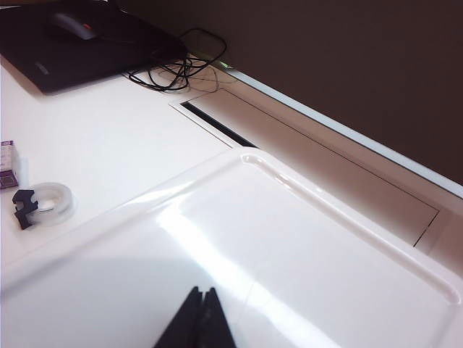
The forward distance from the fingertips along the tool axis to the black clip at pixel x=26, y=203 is 18.8cm.
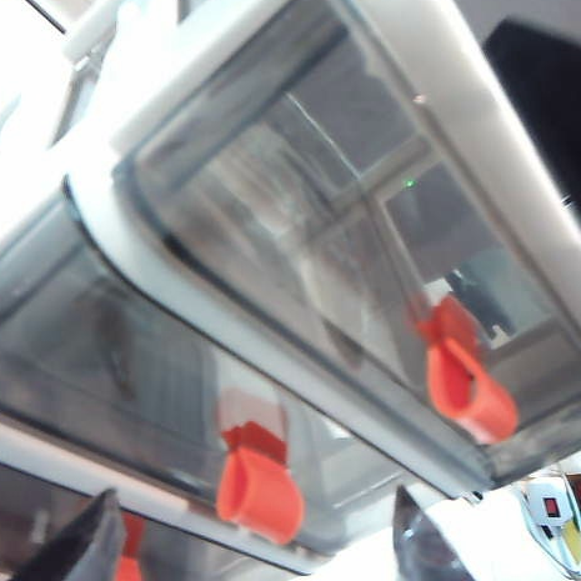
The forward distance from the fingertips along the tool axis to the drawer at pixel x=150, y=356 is 1.9cm.
